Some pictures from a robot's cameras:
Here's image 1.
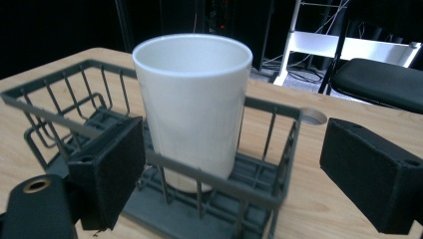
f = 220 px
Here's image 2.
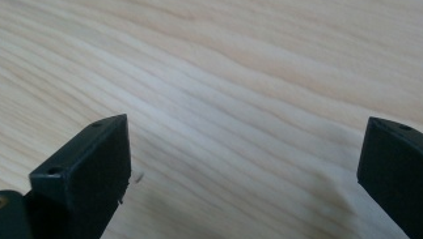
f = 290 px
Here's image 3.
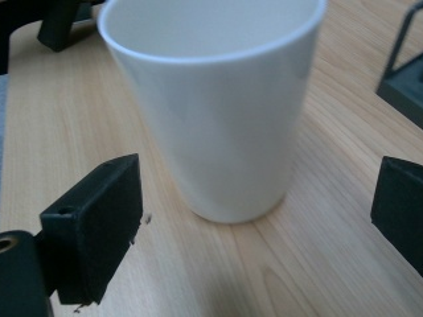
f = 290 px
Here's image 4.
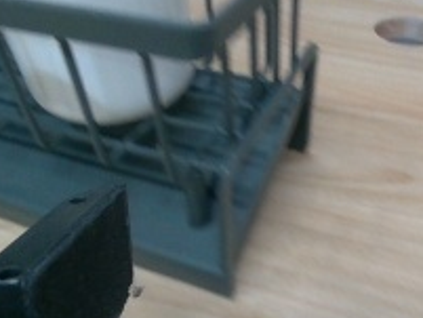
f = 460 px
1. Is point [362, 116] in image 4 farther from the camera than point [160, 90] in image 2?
Yes
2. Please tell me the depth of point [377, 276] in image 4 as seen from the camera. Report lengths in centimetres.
16.8cm
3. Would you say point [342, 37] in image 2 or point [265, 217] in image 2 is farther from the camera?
Point [342, 37] in image 2
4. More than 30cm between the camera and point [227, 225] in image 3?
No
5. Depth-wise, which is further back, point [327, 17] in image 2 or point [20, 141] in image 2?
Point [327, 17] in image 2
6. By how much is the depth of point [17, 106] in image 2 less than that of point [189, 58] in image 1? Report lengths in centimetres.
3.2cm
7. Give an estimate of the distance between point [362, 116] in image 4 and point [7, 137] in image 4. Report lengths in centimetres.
17.9cm
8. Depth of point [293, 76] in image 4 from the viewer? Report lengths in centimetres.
17.8cm
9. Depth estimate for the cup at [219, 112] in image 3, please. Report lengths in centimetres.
8.9cm
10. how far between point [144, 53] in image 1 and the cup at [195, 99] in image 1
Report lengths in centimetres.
5.5cm
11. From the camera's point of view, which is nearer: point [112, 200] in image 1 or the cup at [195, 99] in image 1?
Point [112, 200] in image 1
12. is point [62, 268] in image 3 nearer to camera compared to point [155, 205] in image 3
Yes
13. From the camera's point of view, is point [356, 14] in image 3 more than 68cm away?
No
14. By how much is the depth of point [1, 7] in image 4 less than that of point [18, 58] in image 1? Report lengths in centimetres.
76.9cm
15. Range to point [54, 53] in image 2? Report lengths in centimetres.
15.2cm
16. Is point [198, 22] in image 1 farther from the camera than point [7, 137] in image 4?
Yes
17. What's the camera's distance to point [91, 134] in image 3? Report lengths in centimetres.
21.3cm
